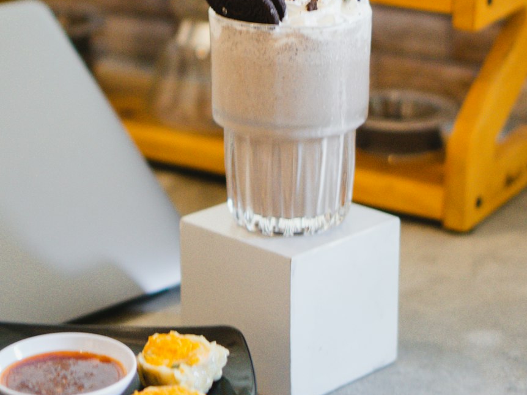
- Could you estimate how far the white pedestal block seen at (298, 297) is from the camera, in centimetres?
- In this image, the depth of the white pedestal block seen at (298, 297) is roughly 97.3 centimetres.
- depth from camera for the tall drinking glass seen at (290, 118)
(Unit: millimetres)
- The tall drinking glass seen at (290, 118) appears at a camera distance of 959 millimetres.
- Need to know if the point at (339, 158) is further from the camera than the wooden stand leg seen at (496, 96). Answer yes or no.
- No
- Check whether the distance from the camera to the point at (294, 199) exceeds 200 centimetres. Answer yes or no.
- No
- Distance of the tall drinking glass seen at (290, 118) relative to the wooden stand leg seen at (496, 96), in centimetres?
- Straight-line distance, the wooden stand leg seen at (496, 96) to the tall drinking glass seen at (290, 118): 30.7 centimetres.
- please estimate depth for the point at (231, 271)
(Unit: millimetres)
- In camera coordinates, the point at (231, 271) has a depth of 998 millimetres.
